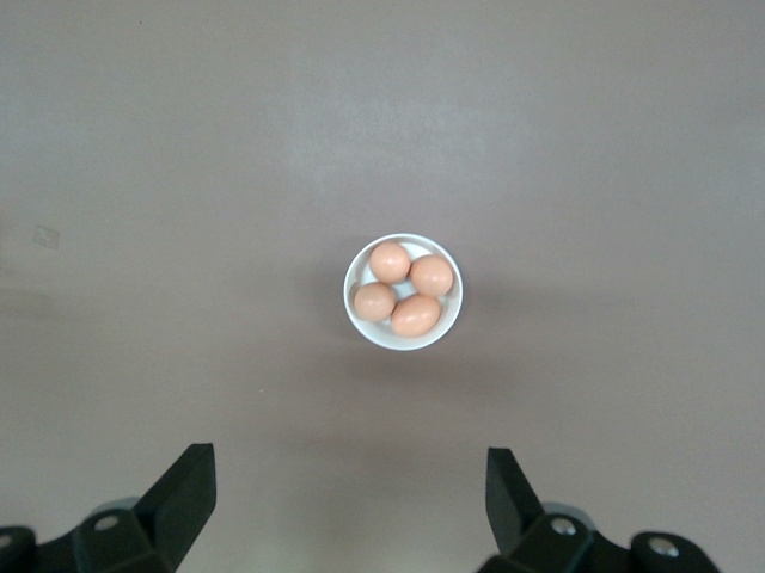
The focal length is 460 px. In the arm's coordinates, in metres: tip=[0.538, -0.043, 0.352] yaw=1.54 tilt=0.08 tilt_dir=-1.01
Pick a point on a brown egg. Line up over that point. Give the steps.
Brown egg: pixel (415, 315)
Where the gripper would land: (393, 297)
Offset right in the image ~ 0.023 m
Offset up in the image ~ -0.017 m
Image right, in the arm's axes = (cos(yaw), sin(yaw)) = (cos(1.54), sin(1.54)) = (0.031, 1.000)
Image up, in the arm's axes = (-sin(yaw), cos(yaw)) = (-1.000, 0.031)
Move = offset right * image right + offset up * image up = 0.023 * (0.031, 1.000) + (-0.017) * (-1.000, 0.031) = (0.018, 0.022) m
New position = tip + move = (0.538, -0.043) + (0.018, 0.022) = (0.556, -0.021) m
Distance to move = sqrt(0.018**2 + 0.022**2) = 0.028 m
Lined up before moving (within 0.02 m)? 0.028 >= 0.02, so no
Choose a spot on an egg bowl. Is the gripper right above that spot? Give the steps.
Egg bowl: pixel (378, 333)
Where the gripper would land: (393, 297)
Offset right in the image ~ -0.016 m
Offset up in the image ~ -0.039 m
Image right, in the arm's axes = (cos(yaw), sin(yaw)) = (cos(1.54), sin(1.54)) = (0.031, 1.000)
Image up, in the arm's axes = (-sin(yaw), cos(yaw)) = (-1.000, 0.031)
Move = offset right * image right + offset up * image up = -0.016 * (0.031, 1.000) + (-0.039) * (-1.000, 0.031) = (0.039, -0.017) m
New position = tip + move = (0.538, -0.043) + (0.039, -0.017) = (0.577, -0.060) m
Distance to move = sqrt(0.039**2 + (-0.017)**2) = 0.043 m
Lined up (within 0.02 m)? 0.043 >= 0.02, so no
